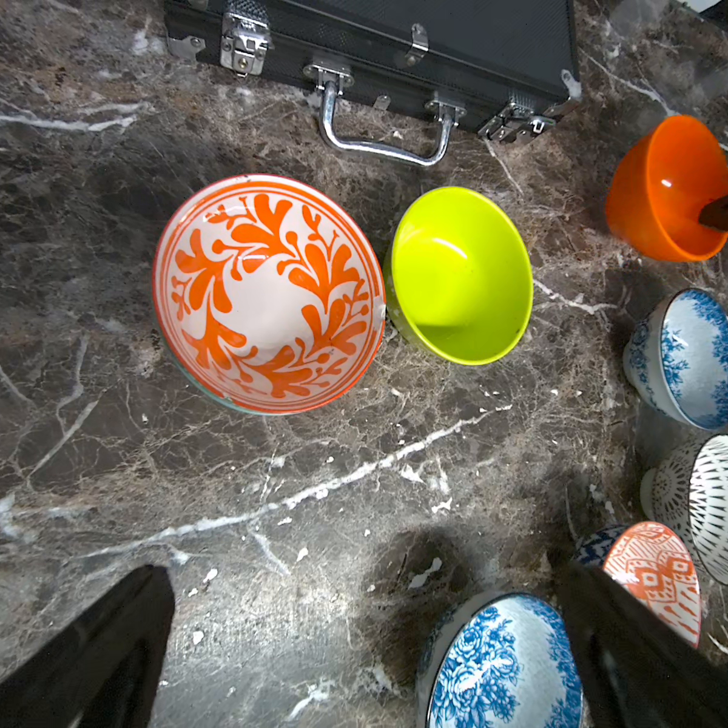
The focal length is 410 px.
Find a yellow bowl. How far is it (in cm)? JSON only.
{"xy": [458, 276], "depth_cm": 30.6}
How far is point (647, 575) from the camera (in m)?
0.338
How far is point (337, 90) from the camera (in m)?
0.278
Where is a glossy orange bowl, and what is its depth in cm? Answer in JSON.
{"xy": [673, 173], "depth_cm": 37.1}
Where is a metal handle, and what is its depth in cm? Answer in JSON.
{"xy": [329, 74], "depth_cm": 27.1}
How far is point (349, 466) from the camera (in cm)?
27.6
